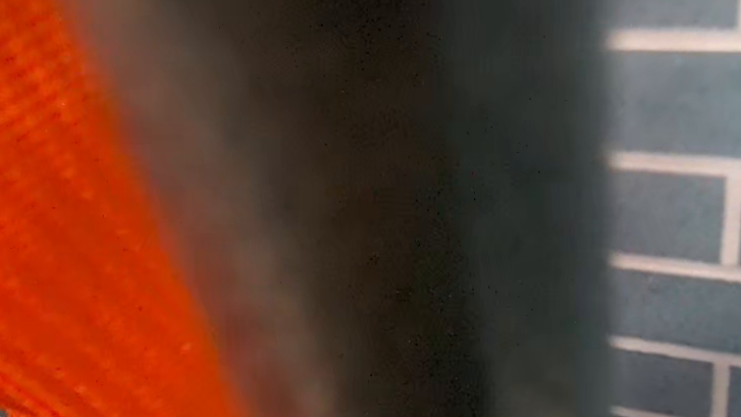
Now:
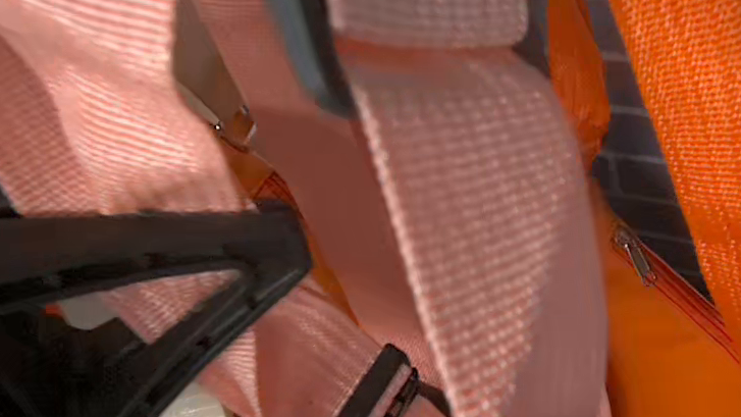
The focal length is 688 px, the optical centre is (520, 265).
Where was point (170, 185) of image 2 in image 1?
out of view
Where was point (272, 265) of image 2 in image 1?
out of view
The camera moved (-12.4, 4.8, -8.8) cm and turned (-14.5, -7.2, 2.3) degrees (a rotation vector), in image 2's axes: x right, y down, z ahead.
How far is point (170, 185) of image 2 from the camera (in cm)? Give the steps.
Match in image 1: out of view, so can't triangulate
Depth ~ 13.8 cm
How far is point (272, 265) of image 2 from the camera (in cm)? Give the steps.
Match in image 1: out of view, so can't triangulate
Depth ~ 13.6 cm
